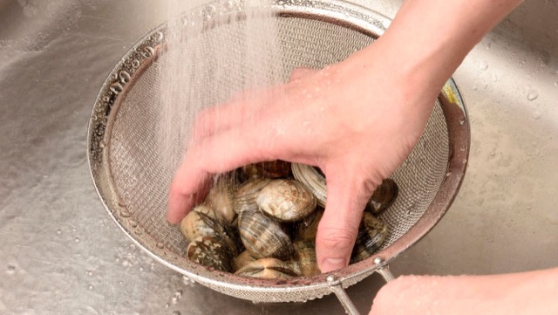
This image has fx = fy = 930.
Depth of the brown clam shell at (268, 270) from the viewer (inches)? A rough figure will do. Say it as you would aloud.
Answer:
twenty-one inches
